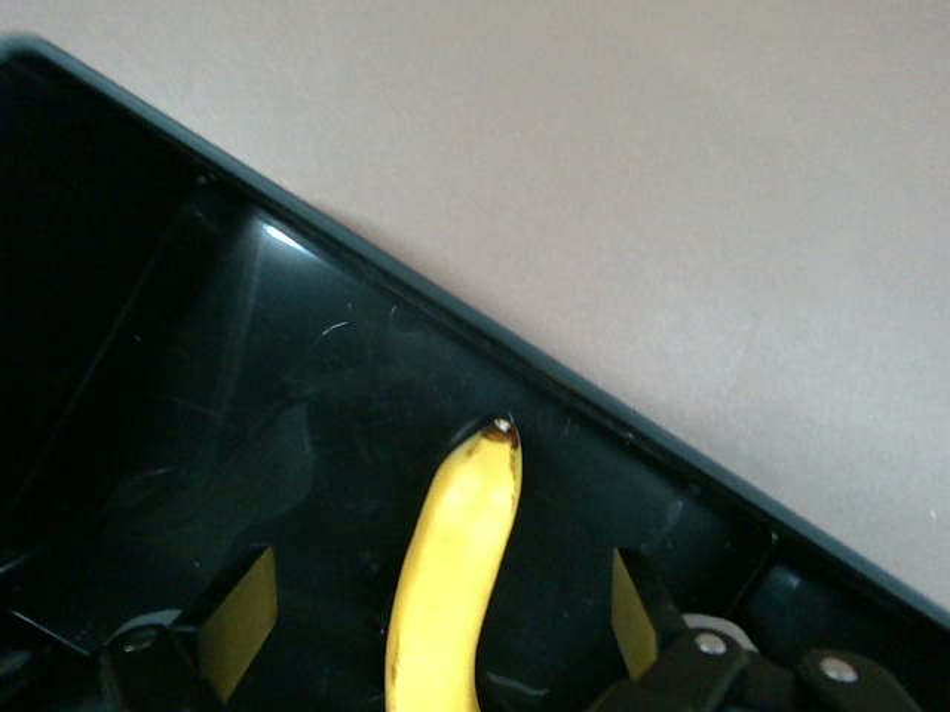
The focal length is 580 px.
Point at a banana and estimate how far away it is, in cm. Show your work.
Position in the image: (463, 527)
Opposite edges: (406, 557), (497, 574)
Apparent size = √((497 - 406)² + (574 - 557)²) = 93 px
Physical size ≈ 3.6 cm
Depth = focal length × physical size / apparent size = 580 × 3.6 / 93 = 22.5 cm
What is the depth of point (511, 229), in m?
0.24
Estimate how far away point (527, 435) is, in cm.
25.3
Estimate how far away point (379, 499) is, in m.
0.26
